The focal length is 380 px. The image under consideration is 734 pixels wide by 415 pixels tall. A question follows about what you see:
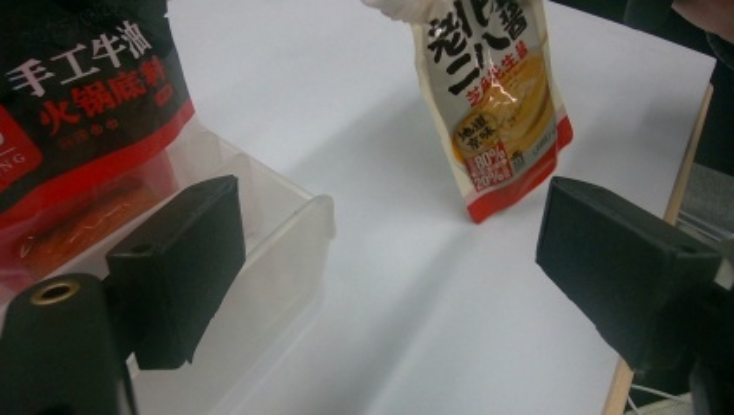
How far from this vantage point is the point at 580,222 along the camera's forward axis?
0.09 metres

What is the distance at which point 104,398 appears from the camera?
4.5 cm

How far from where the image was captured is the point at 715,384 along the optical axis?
0.06 meters

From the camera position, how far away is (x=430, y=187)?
0.861 ft

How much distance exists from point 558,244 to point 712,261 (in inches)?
1.20

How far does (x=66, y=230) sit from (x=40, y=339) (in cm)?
10.7

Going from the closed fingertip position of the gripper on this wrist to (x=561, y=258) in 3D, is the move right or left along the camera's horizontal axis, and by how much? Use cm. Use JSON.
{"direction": "right", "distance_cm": 3.8}

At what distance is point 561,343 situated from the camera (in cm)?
19.9

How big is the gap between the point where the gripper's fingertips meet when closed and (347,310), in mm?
106

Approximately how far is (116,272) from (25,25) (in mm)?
86

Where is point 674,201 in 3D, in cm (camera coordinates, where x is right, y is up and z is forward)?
(22.7, 0.5, 27.6)

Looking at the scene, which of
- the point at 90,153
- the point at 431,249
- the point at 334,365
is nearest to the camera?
the point at 90,153

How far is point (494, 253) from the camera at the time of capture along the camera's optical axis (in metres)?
0.23

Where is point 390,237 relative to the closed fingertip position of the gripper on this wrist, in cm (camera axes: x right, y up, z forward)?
(0.5, -1.7, 12.2)

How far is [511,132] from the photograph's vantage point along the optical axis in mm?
224

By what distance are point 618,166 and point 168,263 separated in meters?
0.33

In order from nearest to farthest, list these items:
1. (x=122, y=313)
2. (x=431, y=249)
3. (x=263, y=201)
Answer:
(x=122, y=313)
(x=263, y=201)
(x=431, y=249)

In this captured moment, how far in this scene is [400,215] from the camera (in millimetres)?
245

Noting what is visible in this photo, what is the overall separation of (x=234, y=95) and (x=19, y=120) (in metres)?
0.21

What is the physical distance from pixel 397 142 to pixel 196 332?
23.3 cm

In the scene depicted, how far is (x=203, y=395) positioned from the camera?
0.470ft

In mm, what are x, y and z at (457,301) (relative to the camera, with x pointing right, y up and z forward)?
(51, -52, 209)

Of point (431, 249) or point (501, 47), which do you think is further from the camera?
point (431, 249)

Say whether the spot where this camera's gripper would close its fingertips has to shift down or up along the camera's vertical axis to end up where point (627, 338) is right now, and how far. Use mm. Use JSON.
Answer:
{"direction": "down", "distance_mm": 24}

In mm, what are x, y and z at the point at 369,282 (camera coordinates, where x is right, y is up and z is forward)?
(1, -42, 213)

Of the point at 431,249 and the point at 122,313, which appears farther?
the point at 431,249
